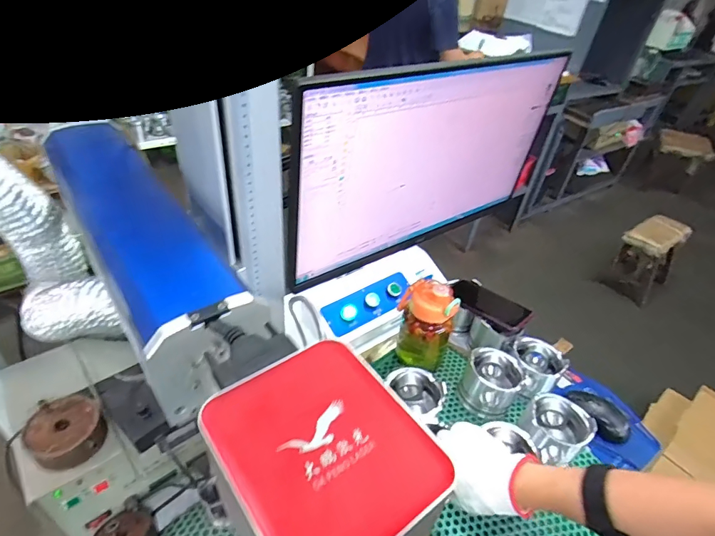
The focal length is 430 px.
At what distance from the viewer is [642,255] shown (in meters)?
2.251

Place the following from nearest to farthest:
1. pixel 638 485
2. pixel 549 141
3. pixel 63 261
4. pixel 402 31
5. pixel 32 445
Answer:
pixel 638 485, pixel 32 445, pixel 63 261, pixel 402 31, pixel 549 141

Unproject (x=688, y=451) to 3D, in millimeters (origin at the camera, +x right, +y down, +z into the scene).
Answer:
(1214, 672, 1565)

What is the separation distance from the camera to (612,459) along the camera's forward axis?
71.6 cm

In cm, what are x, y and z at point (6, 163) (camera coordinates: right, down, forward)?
(-44.3, -13.2, 54.0)

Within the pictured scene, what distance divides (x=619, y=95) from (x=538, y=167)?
0.571 meters

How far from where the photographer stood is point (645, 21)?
1.870 meters

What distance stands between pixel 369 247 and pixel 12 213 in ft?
1.568

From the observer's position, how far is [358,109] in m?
0.468

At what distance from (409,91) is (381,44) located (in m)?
1.379

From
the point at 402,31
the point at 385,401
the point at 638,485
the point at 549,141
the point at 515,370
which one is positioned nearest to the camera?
the point at 385,401

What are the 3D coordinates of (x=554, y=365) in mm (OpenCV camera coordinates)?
(360, 177, 779)

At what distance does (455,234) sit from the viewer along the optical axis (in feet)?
8.146

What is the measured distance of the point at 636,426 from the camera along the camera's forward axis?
2.468ft

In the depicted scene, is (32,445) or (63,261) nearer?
(32,445)

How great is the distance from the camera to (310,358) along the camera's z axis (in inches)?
10.61

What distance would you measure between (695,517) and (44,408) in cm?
63.6

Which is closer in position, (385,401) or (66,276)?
(385,401)

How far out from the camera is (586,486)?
408 mm

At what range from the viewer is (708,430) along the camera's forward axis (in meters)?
1.551

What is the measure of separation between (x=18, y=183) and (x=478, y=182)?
67.2cm

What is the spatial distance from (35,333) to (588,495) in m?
0.688

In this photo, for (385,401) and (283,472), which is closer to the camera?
(283,472)
